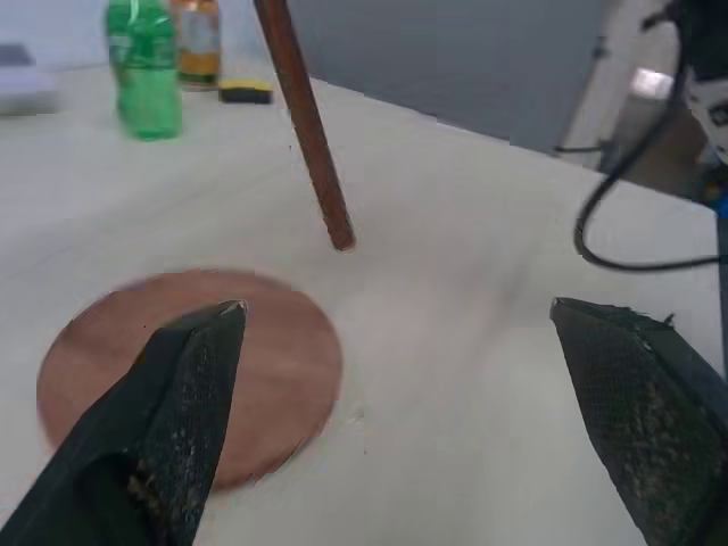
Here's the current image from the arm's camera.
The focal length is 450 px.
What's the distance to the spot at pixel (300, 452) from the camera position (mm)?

203 millimeters.

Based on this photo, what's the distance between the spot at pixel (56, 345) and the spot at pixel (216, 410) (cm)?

19 centimeters.

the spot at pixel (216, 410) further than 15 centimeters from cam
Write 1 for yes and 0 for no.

0

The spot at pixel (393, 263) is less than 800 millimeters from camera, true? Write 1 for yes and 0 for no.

1

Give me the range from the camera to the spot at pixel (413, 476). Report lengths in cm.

20 centimeters.

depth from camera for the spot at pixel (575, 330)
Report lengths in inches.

4 inches.

